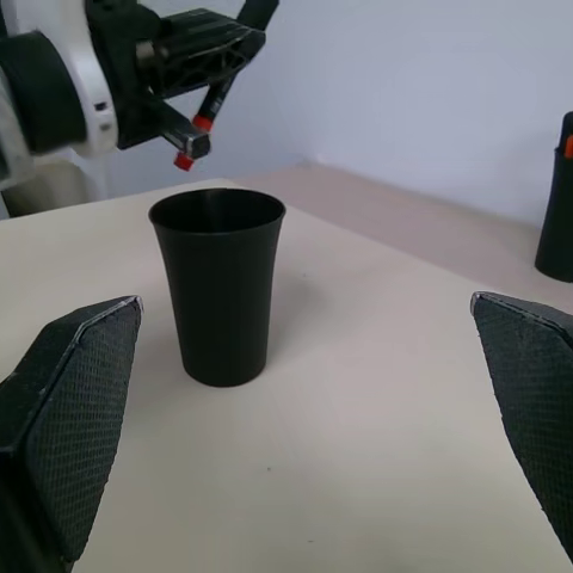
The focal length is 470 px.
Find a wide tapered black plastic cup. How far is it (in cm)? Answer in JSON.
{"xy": [226, 301], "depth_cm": 27.5}
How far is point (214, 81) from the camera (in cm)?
22.9
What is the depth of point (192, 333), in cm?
29.0
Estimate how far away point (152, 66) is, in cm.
20.2
